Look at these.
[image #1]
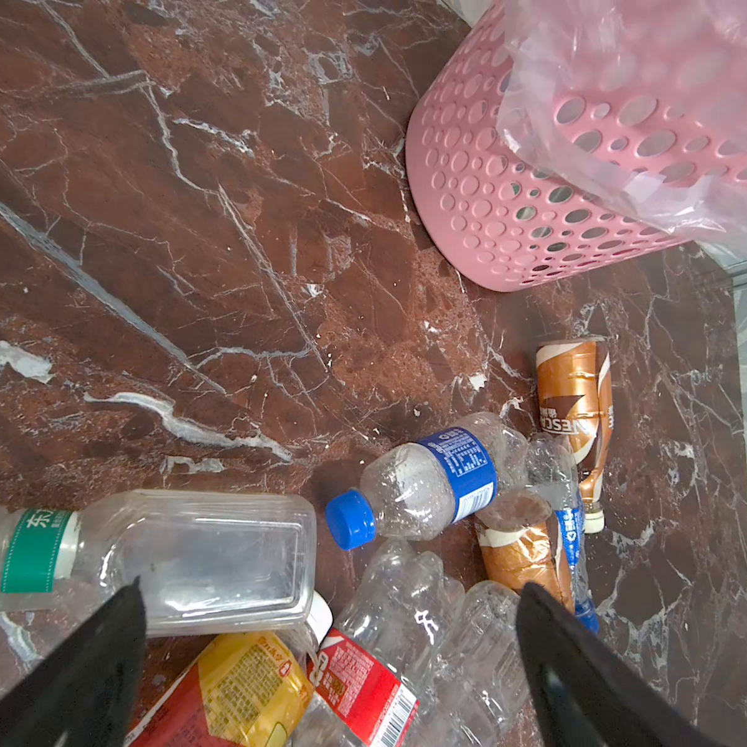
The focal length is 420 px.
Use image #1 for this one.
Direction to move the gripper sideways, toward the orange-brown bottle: right.
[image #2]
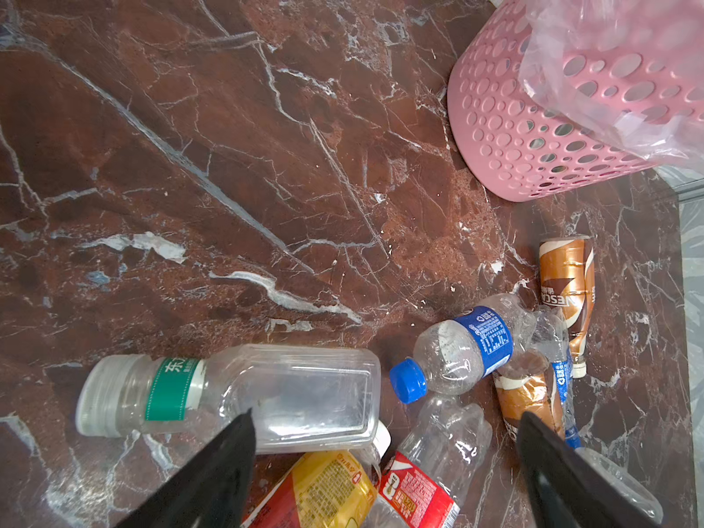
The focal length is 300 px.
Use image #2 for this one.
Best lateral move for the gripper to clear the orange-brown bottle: left.
